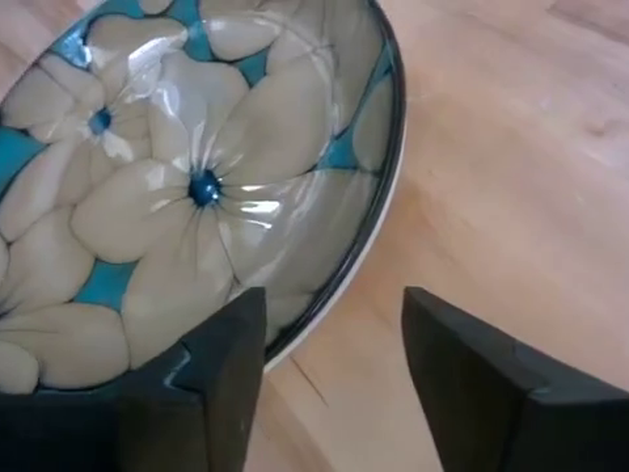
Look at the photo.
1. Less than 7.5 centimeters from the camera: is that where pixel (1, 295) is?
No.
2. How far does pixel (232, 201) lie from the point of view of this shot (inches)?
~6.6 inches.
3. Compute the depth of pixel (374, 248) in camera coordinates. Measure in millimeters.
~158 millimeters.
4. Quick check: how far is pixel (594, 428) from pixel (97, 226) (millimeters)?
~189 millimeters.
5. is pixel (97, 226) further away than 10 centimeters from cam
Yes.
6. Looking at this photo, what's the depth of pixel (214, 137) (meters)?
~0.182 meters.
